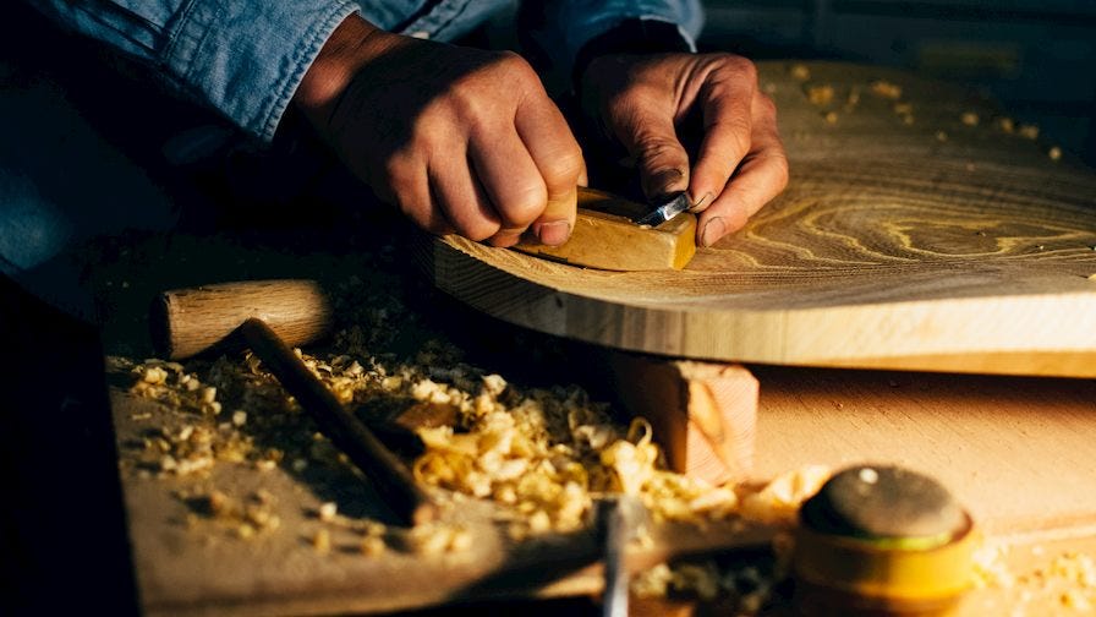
<question>what depth is the pale wood block near (x=694, y=411) at
Measure in meters. A rough figure will do.</question>
<answer>0.74m</answer>
<question>distance camera the wooden mallet
Measure in meters. A rough figure will do.</question>
<answer>0.82m</answer>
<question>I need to know: is pixel (x=509, y=462) nearer the camera than pixel (x=16, y=347) is? (Y/N)</question>
<answer>Y</answer>
<question>How far away from the viewer does pixel (x=192, y=410) sit? Measure in meters. A rough figure will do.</question>
<answer>0.80m</answer>
<question>How far does the wooden handle near (x=340, y=425) lie from the point of view of this shot? Measure in meters. A rough figure will do.</question>
<answer>0.74m</answer>
<question>how far away is pixel (x=422, y=131) from the camera in this shot
Measure in meters. A rough figure will do.</question>
<answer>0.82m</answer>
